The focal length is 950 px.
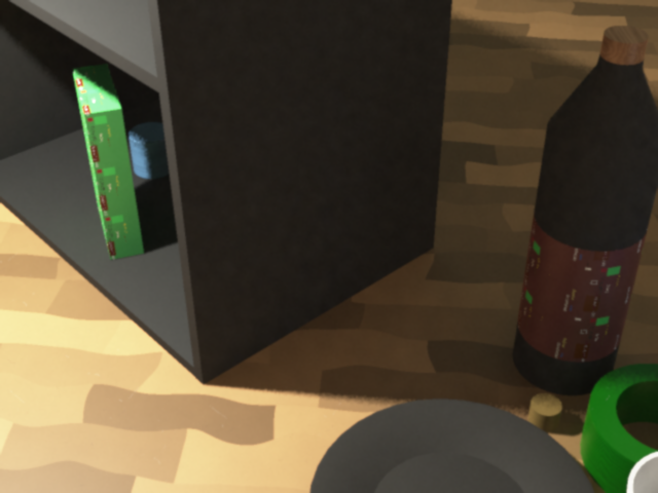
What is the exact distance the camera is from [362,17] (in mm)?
753

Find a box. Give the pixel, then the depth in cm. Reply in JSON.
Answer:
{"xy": [109, 159], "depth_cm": 88.2}

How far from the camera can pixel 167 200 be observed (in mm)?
1031

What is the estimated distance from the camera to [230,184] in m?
0.736

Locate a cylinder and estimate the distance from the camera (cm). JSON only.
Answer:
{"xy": [149, 150], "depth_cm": 104.3}

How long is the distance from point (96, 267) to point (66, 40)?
0.306 meters

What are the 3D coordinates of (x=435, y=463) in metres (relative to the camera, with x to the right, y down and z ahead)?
(0.084, 0.171, 0.748)

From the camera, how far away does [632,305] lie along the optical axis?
90.6 cm

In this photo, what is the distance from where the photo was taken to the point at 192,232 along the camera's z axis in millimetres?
732

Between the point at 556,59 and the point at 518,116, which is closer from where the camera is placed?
the point at 518,116

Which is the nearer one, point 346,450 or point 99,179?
point 346,450

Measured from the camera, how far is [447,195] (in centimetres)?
105.7

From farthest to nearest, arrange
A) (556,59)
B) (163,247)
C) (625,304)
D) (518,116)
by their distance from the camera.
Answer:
(556,59) > (518,116) > (163,247) > (625,304)

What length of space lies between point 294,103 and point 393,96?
11.6cm

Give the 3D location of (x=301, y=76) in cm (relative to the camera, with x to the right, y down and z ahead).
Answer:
(-2.1, -13.2, 73.6)

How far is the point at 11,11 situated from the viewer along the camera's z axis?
3.371 ft

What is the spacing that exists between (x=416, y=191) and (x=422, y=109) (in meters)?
0.089

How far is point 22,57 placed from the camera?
106.0 centimetres

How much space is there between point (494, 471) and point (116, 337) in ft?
1.187

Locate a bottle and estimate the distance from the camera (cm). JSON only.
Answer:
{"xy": [589, 222], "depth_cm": 70.5}
